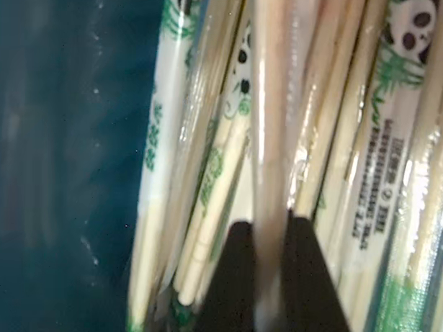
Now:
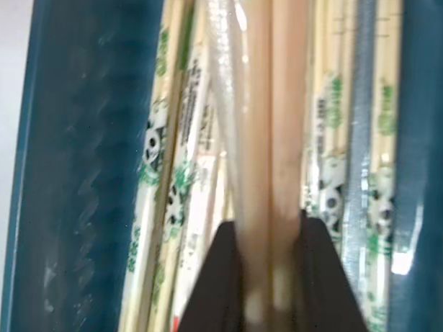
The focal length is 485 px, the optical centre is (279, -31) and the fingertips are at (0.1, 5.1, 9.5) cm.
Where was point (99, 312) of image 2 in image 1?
[112, 205]
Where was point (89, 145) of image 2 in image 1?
out of view
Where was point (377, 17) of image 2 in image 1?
out of view
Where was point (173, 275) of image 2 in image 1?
[236, 167]
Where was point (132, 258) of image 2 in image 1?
[152, 149]
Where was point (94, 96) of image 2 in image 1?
out of view
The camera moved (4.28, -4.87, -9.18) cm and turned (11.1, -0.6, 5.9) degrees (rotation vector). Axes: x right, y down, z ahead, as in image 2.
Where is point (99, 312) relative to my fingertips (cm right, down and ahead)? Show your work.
In image 1: (112, 205)
Lens distortion: small, but non-square pixels can throw off triangulation
Depth by eye ≈ 22.6 cm
Right of the camera ≈ -8.4 cm
Down from the camera ≈ 14.9 cm
Offset = (right, down, depth) − fingertips = (-8.4, 14.9, 22.6) − (0.1, 5.1, 9.5) = (-8.5, 9.8, 13.1) cm
If I closed now, would that point be between the fingertips? no
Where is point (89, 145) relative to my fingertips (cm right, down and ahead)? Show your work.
In image 1: out of view, so can't triangulate
Depth by eye ≈ 21.6 cm
Right of the camera ≈ -8.5 cm
Down from the camera ≈ 7.3 cm
Offset = (right, down, depth) − fingertips = (-8.5, 7.3, 21.6) − (0.1, 5.1, 9.5) = (-8.6, 2.2, 12.1) cm
If I closed now, would that point be between the fingertips? no
